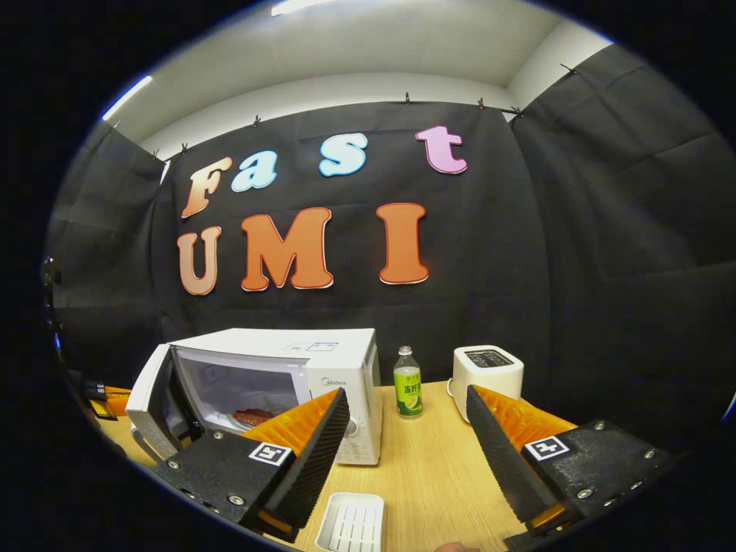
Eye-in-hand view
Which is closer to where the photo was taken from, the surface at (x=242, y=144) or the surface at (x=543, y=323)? surface at (x=543, y=323)
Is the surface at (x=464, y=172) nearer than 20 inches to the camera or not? No
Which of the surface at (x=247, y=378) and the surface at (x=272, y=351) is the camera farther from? surface at (x=247, y=378)
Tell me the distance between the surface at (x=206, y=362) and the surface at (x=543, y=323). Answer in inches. 39.9
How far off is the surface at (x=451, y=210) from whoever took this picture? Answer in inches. 31.3
